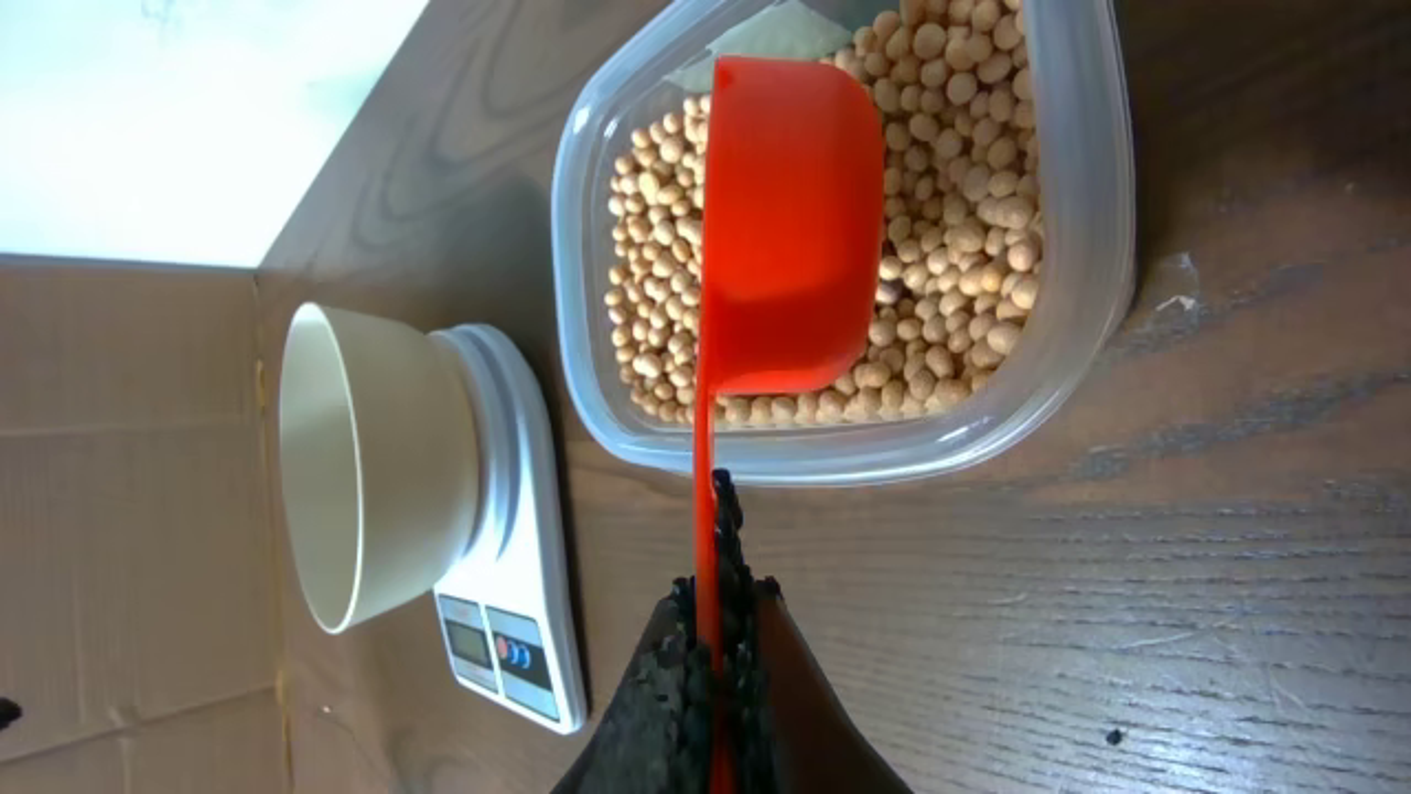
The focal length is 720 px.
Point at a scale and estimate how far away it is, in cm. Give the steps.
Position in the image: (501, 592)
Opposite edges: (468, 325), (517, 712)
Size in pixels = √((517 - 468)² + (712 - 325)²) = 390 px
Physical size ≈ 21.9 cm
Depth = focal length · physical size / size in pixels = 720 · 21.9 / 390 = 40.4 cm
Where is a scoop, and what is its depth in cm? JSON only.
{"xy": [790, 234], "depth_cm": 11.0}
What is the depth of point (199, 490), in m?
0.976
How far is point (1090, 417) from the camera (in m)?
0.177
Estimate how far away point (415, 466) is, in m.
0.323
